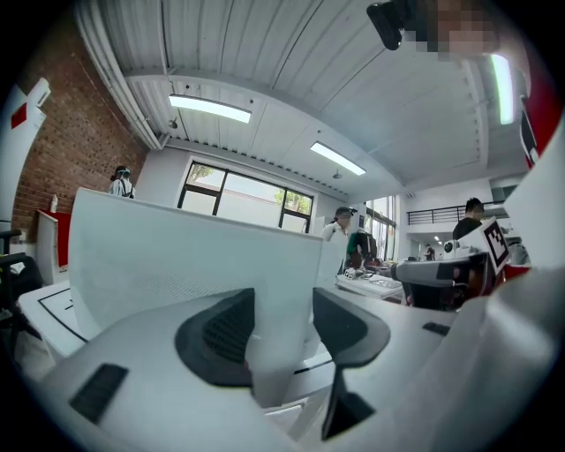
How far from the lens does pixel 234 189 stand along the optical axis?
10.399ft

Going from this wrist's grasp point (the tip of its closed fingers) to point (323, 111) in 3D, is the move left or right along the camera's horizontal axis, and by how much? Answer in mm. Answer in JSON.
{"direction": "right", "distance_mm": 562}

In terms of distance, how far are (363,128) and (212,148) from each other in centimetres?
306.6

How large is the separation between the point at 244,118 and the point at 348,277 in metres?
2.284

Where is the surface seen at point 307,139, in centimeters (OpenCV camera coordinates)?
(43.6, -156.7, 214.9)

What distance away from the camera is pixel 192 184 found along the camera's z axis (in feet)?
9.016

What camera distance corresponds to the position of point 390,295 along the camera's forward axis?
87.5 cm

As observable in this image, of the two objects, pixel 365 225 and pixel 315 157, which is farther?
pixel 365 225

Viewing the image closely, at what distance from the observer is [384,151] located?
1.907m

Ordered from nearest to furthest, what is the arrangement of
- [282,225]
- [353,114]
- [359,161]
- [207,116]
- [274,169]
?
[353,114], [207,116], [359,161], [274,169], [282,225]

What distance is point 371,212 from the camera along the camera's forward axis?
521.3cm

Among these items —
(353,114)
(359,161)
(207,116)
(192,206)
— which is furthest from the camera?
(192,206)

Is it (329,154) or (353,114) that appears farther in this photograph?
(329,154)

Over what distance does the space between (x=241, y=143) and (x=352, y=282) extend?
3083 mm

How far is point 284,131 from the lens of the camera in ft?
6.770

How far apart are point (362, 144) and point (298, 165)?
1562 millimetres

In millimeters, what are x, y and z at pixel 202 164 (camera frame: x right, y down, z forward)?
(-2007, -1509, 2843)

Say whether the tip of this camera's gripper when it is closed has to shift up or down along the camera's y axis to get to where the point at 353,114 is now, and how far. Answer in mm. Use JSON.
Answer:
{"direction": "up", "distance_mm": 1628}

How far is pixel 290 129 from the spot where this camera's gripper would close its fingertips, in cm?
252.7

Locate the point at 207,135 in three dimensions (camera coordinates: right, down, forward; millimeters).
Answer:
(-1607, -1892, 2262)

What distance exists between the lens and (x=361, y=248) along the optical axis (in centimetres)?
401.1

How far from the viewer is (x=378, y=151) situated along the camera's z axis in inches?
76.94

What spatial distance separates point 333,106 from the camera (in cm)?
139.7

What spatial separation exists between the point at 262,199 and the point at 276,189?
0.517 meters

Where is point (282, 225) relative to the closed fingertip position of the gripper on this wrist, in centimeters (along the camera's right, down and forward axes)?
(-2.5, -4.6, 358.3)

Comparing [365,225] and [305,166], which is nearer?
[305,166]

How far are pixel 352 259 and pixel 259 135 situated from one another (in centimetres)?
431.6
